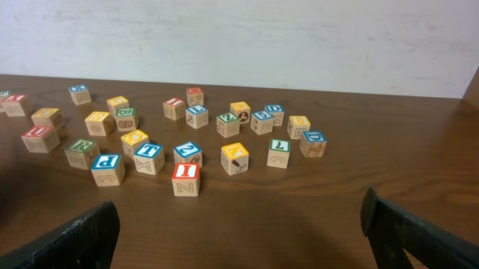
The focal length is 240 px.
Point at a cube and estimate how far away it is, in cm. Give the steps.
Pixel: (235, 155)
Endpoints: (231, 144), (238, 172)
Size in pixels = sqrt((238 - 231)^2 + (172 - 144)^2) = 29 px
Physical size: about 4.1 cm
Depth = focal length * physical size / size in pixels = 240 * 4.1 / 29 = 33.9 cm
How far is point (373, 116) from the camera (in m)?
0.50
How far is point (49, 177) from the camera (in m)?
0.32
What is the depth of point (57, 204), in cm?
28.8
